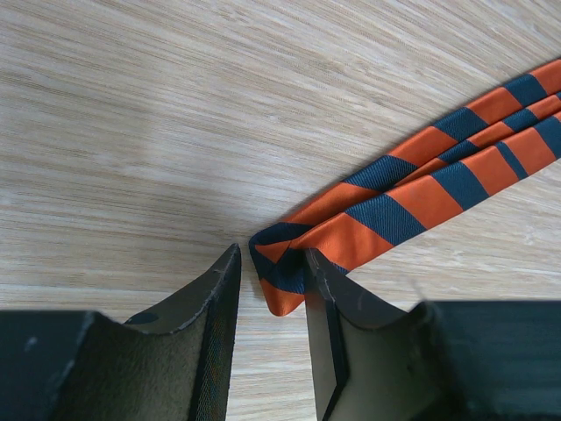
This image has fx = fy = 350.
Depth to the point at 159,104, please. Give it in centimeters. 13.1 cm
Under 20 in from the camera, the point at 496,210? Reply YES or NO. YES
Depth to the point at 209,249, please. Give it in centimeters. 14.8 cm
